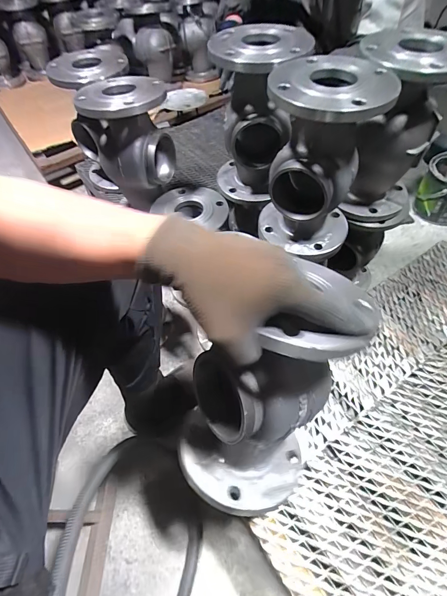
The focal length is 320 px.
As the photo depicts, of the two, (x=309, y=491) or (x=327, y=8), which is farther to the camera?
(x=327, y=8)

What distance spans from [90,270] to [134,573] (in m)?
0.61

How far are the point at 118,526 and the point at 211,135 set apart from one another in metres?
1.11

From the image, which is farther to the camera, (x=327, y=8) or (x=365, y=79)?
(x=327, y=8)

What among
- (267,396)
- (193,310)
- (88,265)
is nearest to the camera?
(193,310)

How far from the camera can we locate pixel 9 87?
4.728 ft

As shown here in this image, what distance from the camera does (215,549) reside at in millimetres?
600

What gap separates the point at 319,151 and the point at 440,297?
40.4 centimetres

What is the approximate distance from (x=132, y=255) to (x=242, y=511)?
0.34 m

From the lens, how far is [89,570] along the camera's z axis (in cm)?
57.5

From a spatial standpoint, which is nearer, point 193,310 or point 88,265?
point 193,310

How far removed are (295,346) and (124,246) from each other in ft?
0.52

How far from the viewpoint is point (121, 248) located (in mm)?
249

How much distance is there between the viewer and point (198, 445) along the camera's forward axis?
466 millimetres

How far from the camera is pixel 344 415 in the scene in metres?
0.54

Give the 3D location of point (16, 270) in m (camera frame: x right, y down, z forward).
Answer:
(-0.194, -0.026, 0.302)

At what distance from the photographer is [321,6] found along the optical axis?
3.248 feet

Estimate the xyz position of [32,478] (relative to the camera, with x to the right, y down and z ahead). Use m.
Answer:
(-0.217, 0.206, 0.366)

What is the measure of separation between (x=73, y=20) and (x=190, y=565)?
5.999 ft

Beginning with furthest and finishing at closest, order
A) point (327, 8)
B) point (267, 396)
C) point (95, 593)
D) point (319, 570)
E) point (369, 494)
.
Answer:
point (327, 8) → point (95, 593) → point (369, 494) → point (319, 570) → point (267, 396)

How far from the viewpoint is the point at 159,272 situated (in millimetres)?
246

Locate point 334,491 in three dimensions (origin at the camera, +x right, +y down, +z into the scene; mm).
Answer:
(164, 286, 477)

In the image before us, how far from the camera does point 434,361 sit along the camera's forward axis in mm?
585
